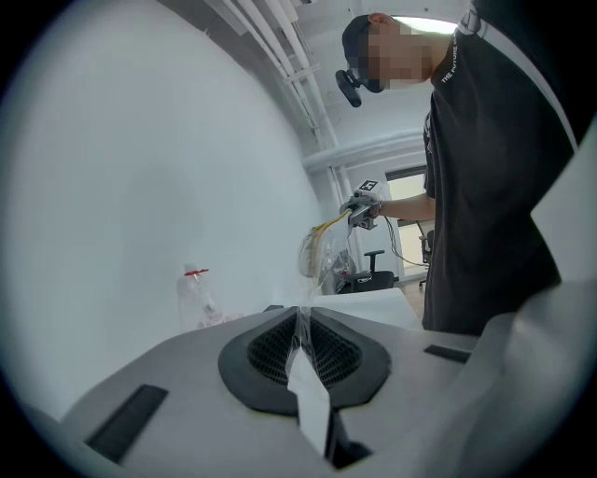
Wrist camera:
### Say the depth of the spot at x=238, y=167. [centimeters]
62 centimeters

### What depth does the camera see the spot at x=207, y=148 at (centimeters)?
45 centimeters

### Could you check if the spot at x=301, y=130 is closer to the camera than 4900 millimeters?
yep

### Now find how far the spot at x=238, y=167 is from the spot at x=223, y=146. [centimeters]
12 centimeters

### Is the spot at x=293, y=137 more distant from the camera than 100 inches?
nope

